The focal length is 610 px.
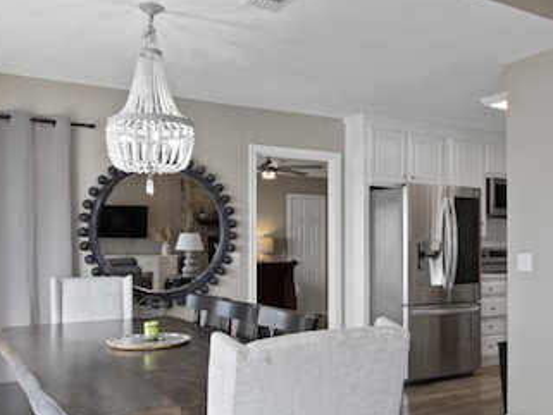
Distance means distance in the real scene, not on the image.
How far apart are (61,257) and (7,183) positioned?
573 mm

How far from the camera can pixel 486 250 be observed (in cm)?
555

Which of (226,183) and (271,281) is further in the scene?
(271,281)

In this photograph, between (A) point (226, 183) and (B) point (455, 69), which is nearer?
(B) point (455, 69)

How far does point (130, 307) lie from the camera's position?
12.6 feet

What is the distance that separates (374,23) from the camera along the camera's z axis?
3251mm

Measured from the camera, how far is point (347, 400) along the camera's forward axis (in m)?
1.41

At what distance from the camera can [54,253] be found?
14.0ft

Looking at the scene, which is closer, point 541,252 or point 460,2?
point 460,2

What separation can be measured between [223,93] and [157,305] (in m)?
1.65

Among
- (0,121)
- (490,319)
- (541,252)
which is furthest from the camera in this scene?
(490,319)

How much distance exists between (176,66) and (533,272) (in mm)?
2591

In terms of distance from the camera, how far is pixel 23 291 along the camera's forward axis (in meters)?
4.14

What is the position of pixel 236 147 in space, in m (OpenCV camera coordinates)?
(-0.30, -0.47, 4.99)

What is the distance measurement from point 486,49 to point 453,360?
8.80 feet

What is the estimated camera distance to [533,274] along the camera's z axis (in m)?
3.53

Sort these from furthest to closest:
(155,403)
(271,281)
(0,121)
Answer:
(271,281) > (0,121) > (155,403)

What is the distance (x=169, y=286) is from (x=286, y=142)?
1547 millimetres

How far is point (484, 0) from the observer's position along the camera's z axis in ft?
9.57

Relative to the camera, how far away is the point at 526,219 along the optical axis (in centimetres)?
360

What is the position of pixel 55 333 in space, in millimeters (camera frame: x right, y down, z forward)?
(-1050, 614, 3026)

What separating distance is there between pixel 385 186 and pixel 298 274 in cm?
273

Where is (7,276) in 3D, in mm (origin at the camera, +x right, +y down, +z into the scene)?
(-1718, 459, 4132)
